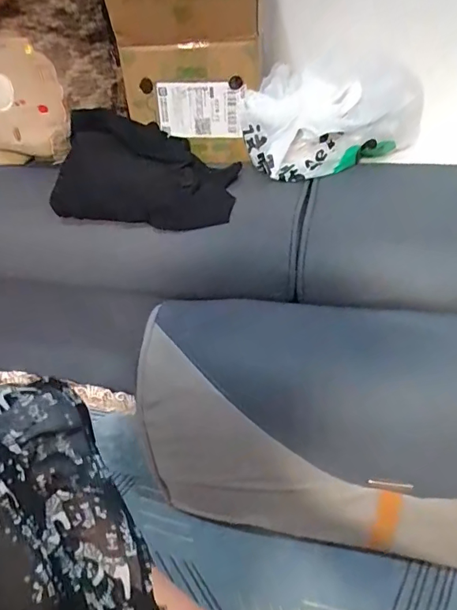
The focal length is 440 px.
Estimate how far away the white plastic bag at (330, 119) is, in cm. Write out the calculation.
Opposite edges: (241, 127), (423, 106)
Actual size ≈ 26.5 cm
Size in the image = √((423 - 241)² + (127 - 106)²) = 183 px
Distance = focal length · actual size / size in the image = 440 · 26.5 / 183 = 63.7 cm
